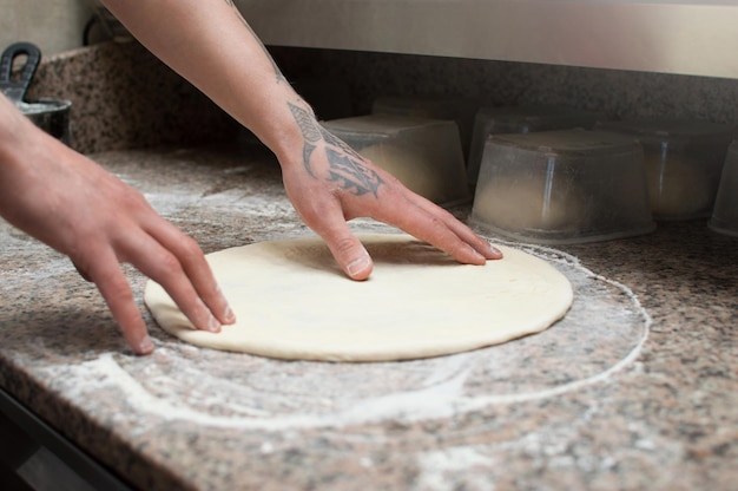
- In terms of depth, which comes first from the camera: the plastic dough container at (562, 187) or the raw pizza dough at (371, 308)? Reply in plain English.
- Weighing the plastic dough container at (562, 187) against the raw pizza dough at (371, 308) for camera distance, the nearer is the raw pizza dough.
- Need to know how long the raw pizza dough at (371, 308) is before moving on. Reply in plain English.
- From one end to the other, the raw pizza dough at (371, 308) is roughly 30.3 cm.
